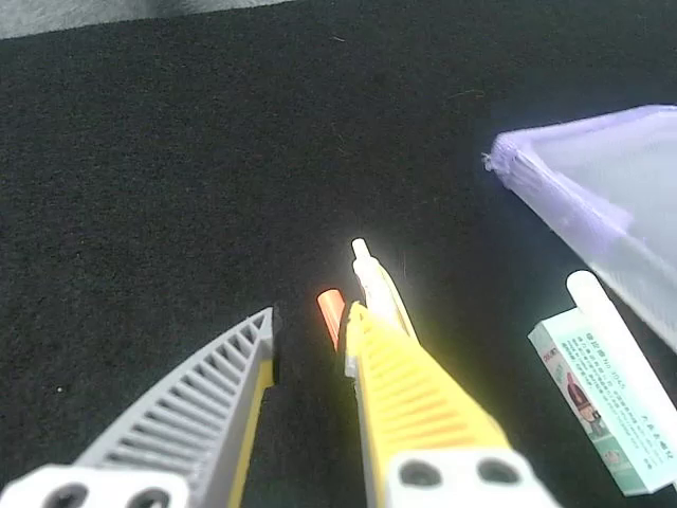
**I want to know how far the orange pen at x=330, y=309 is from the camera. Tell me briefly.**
Approximately 18.6 cm.

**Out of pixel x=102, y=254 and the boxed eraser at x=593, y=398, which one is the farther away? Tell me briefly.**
Pixel x=102, y=254, by depth.

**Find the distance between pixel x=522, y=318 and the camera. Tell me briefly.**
About 19.2 cm from the camera.

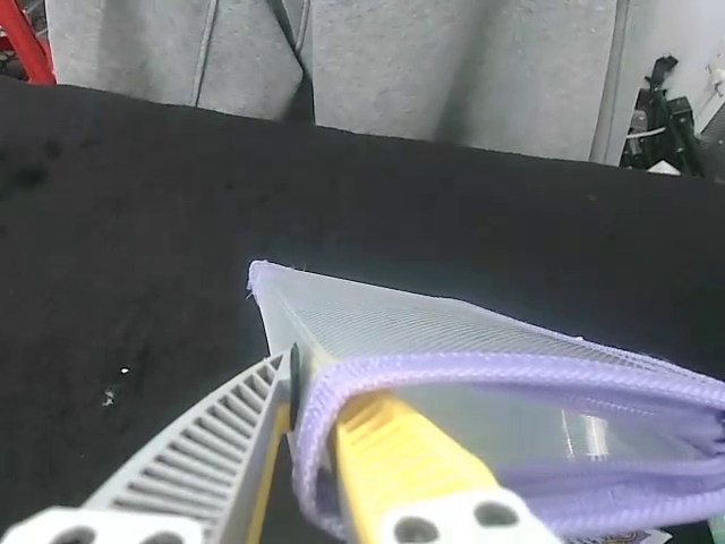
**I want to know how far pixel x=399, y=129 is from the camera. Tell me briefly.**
Approximately 50.7 cm.

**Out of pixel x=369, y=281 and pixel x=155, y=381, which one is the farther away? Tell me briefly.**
Pixel x=369, y=281, by depth.

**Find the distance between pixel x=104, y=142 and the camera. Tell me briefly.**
About 42.3 cm from the camera.

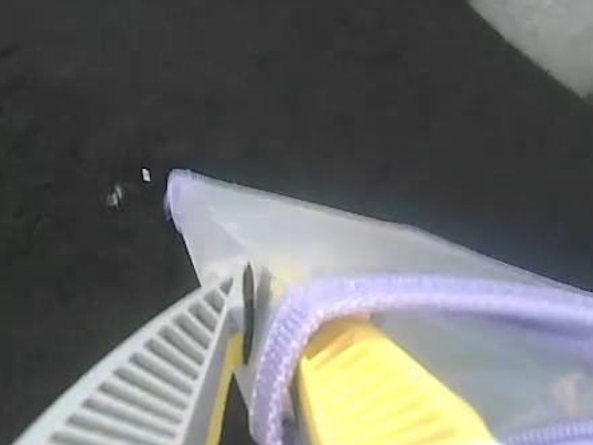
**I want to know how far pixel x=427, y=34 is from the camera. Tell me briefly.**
Approximately 38.2 cm.

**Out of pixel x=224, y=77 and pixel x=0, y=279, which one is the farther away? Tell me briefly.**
Pixel x=224, y=77, by depth.

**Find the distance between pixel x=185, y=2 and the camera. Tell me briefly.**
About 34.2 cm from the camera.

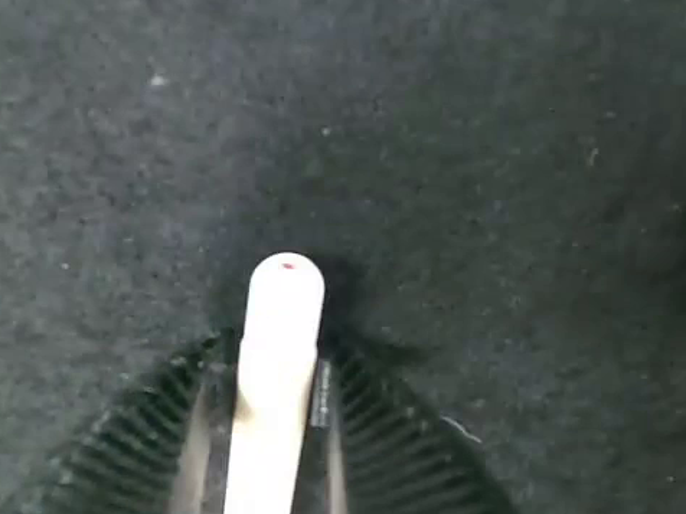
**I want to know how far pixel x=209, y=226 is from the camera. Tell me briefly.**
Approximately 12.1 cm.

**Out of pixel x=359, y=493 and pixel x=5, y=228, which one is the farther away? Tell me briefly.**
Pixel x=5, y=228, by depth.

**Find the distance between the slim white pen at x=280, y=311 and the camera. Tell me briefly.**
About 12.0 cm from the camera.

